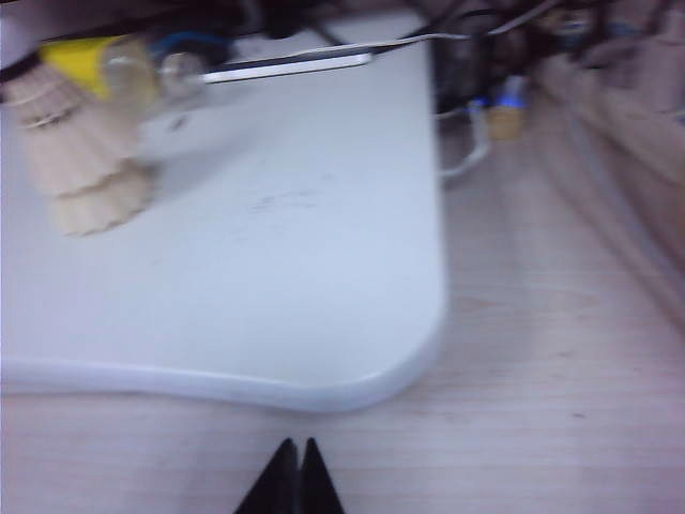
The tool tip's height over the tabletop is 6 cm.
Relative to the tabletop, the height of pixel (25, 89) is 8 cm.
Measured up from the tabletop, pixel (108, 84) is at 3 cm.
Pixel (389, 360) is 0 cm above the tabletop.
